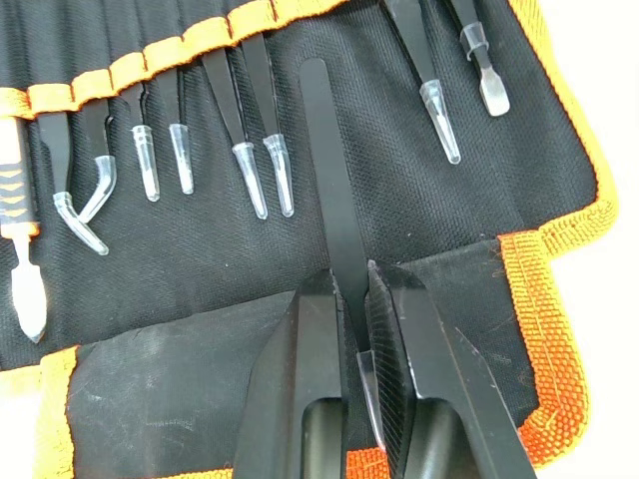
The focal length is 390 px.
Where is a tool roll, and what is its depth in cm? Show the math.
Position in the image: (172, 314)
Opposite edges: (32, 239), (593, 239)
Size in pixels = 593 - 32 = 561 px
True size: about 17.7 cm
Depth = focal length * true size / size in pixels = 390 * 17.7 / 561 = 12.3 cm
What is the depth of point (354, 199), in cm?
11.8
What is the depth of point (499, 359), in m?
0.101
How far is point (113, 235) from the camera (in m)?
0.131
